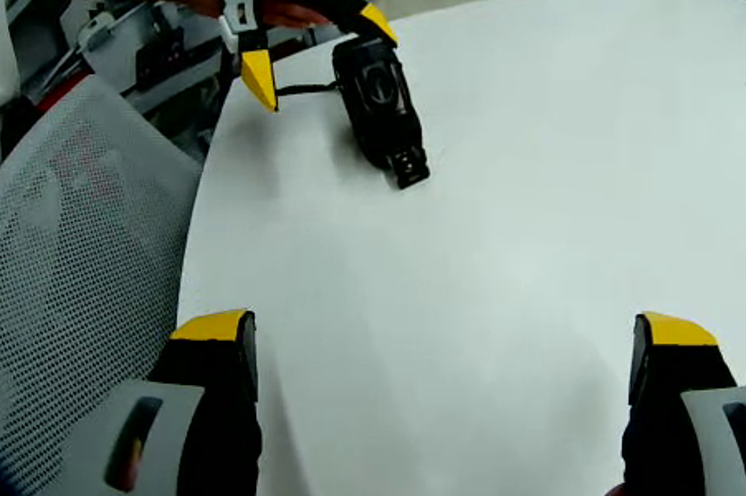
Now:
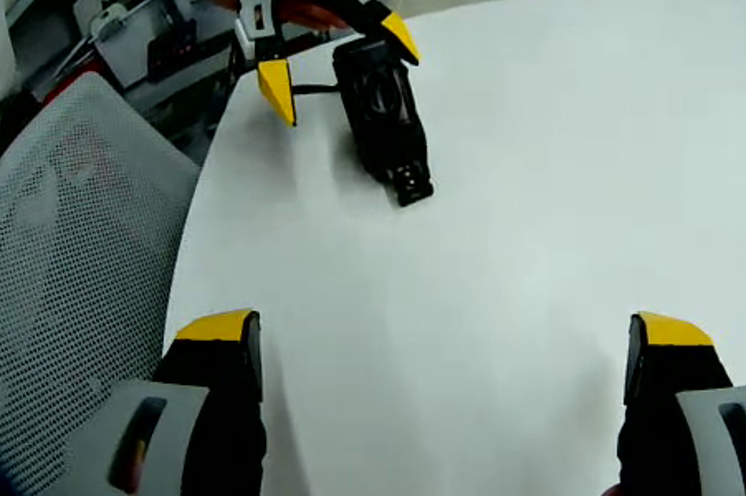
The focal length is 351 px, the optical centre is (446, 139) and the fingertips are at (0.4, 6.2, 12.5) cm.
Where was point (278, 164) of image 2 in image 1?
[279, 160]
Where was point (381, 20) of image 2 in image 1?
[360, 11]
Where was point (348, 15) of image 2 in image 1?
[329, 12]
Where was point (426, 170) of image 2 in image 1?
[422, 154]
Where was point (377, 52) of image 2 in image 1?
[375, 48]
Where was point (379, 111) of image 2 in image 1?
[379, 102]
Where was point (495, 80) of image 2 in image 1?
[481, 74]
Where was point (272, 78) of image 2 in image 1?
[255, 65]
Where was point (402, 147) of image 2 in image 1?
[400, 135]
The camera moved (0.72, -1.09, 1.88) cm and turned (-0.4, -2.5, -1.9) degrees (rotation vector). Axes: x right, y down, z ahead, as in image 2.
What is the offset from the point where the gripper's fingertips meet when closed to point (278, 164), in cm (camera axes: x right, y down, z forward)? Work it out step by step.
Same point in image 1: (279, 160)
Lens distortion: small
Corrected for the turn = (279, 160) rotated by (0.4, 2.5, 1.9) degrees = (297, 152)
Disparity in x = 297 − 278 = 19 px
Pixels from centre = 297 − 446 = -149 px
Depth = (focal length × move right − pixels from centre × move ahead) ÷ disparity = (351 × 0.72 − (-149) × 1.88) ÷ 19 = (252.72 − (-280.12)) ÷ 19 = 532.84 ÷ 19 = 28.0 cm
Right of the camera ≈ -14.6 cm
Down from the camera ≈ 2.2 cm
Offset = (right, down, depth) − fingertips = (-14.6, 2.2, 28.0) − (0.4, 6.2, 12.5) = (-15.0, -4.0, 15.5) cm
If I closed now, would that point be between the fingertips? no
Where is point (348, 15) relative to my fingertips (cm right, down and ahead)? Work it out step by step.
Same point in image 1: (329, 12)
Lens distortion: too large to triangulate
Estimated depth ≈ 26.9 cm
Right of the camera ≈ -8.1 cm
Down from the camera ≈ -10.2 cm
Offset = (right, down, depth) − fingertips = (-8.1, -10.2, 26.9) − (0.4, 6.2, 12.5) = (-8.5, -16.4, 14.4) cm
If I closed now, would that point be between the fingertips? no
